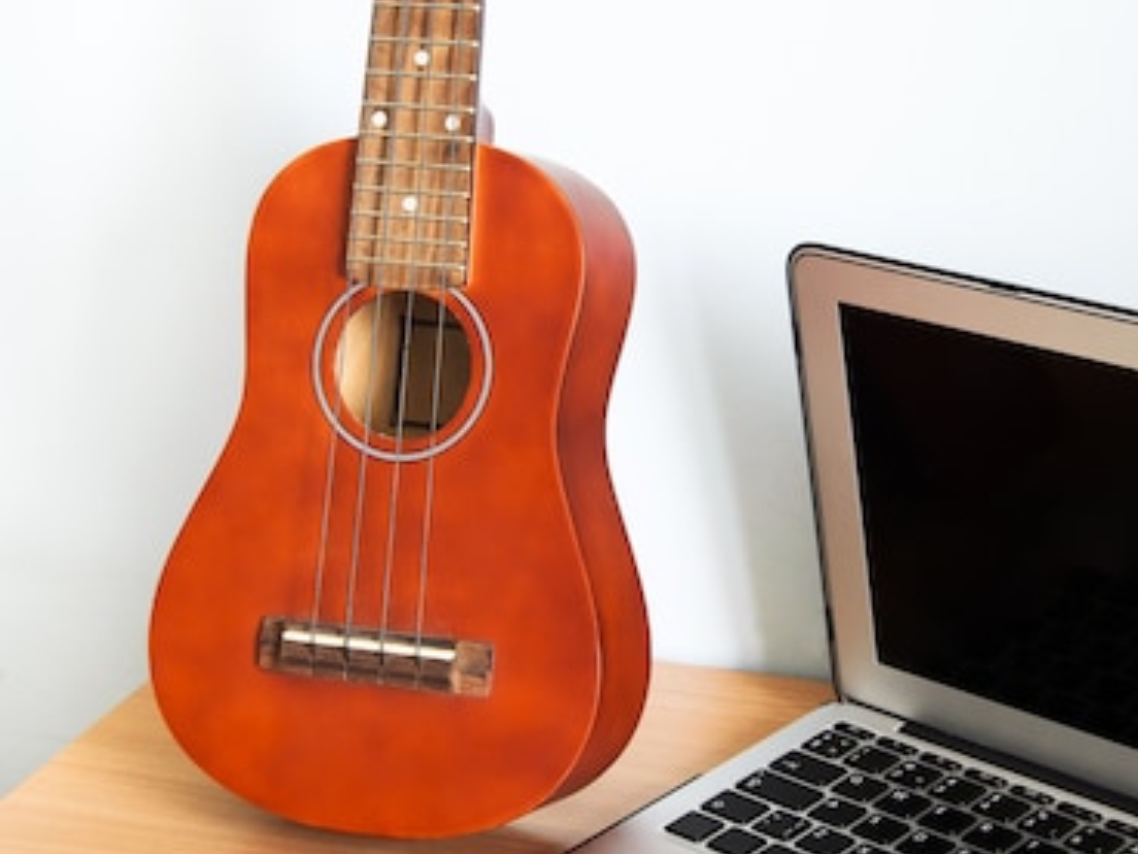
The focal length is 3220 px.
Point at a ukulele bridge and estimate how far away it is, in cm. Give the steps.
Pixel: (375, 657)
Edge pixels: (258, 642), (493, 669)
Apparent size = sqrt((493 - 258)^2 + (669 - 642)^2) = 237 px
Actual size ≈ 7.7 cm
Distance = focal length * actual size / apparent size = 3220 * 7.7 / 237 = 104.6 cm
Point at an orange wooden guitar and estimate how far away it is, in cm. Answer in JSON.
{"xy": [425, 301], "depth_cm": 108.9}
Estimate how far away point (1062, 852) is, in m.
1.031
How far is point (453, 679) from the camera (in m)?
1.047
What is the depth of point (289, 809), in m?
1.062
